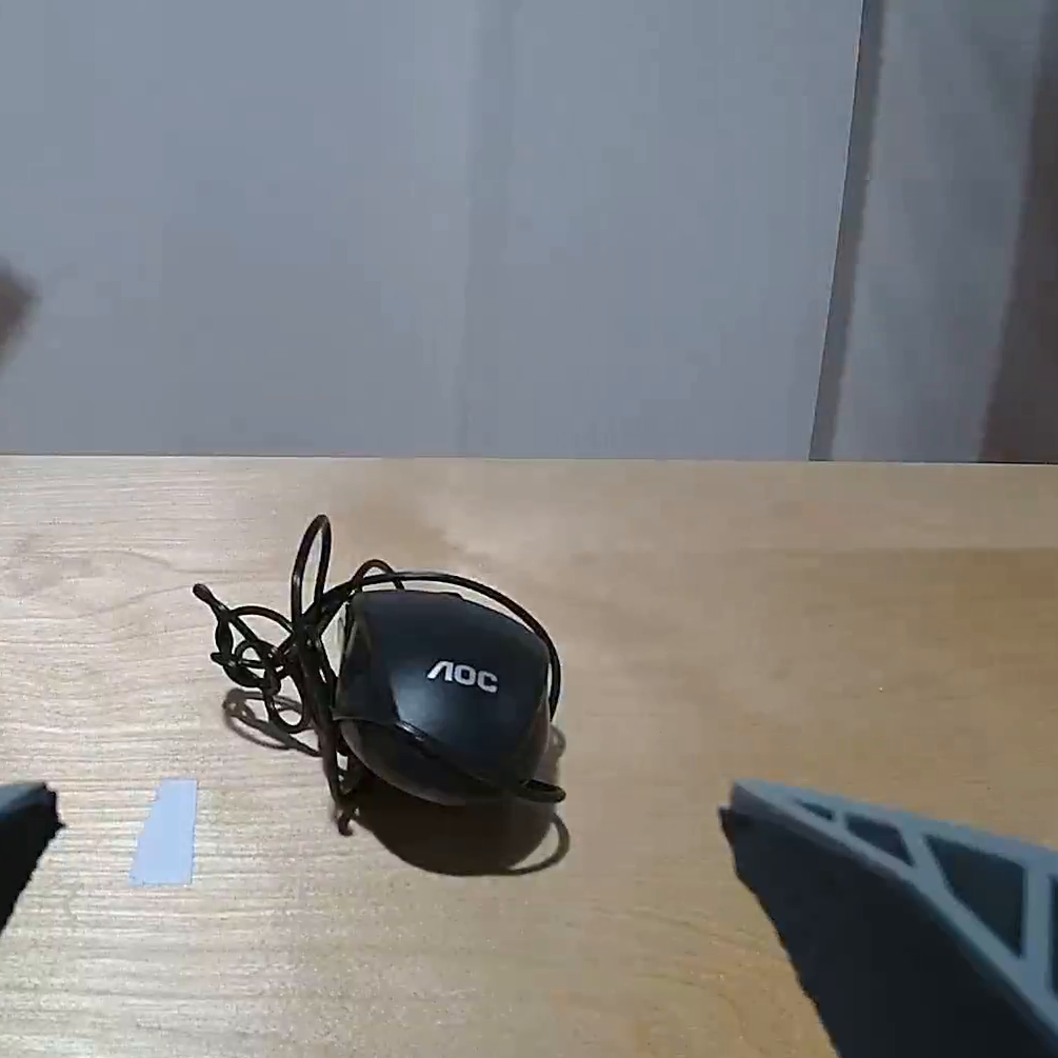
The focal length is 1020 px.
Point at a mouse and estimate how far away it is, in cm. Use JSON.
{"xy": [445, 686], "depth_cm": 24.2}
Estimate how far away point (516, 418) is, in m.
1.46
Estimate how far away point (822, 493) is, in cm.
55.6
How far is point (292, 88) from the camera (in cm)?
144.8
